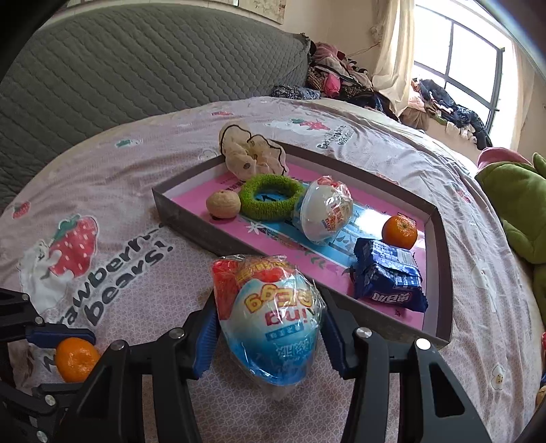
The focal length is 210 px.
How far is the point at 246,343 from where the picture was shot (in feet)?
0.265

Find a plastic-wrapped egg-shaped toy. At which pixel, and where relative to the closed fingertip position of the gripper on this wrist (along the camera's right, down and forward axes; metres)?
[270,320], offset (-0.002, -0.003, -0.048)

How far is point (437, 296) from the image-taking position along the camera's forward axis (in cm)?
14.4

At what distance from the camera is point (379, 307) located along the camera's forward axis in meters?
0.146

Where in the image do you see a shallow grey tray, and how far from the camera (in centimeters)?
[191,225], 17.4 centimeters

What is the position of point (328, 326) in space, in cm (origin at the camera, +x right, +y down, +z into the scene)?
(2.6, 4.1, 8.9)

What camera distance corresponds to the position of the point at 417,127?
176.4 cm

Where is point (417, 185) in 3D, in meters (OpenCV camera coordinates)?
(0.299, -0.109, 0.341)

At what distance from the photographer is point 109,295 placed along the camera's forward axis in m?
0.128

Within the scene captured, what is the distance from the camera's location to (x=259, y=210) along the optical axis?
0.675 feet

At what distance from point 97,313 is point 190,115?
0.621 m

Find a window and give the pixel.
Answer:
(471, 51)

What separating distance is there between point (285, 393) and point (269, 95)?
55.47 inches

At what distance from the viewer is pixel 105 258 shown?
0.153m

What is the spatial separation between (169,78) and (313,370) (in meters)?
0.939

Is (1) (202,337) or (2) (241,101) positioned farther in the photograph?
(2) (241,101)

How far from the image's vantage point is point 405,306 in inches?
5.58

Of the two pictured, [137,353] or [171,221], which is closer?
[137,353]

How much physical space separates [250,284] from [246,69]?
1220 mm

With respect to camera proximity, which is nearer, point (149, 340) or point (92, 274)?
point (149, 340)
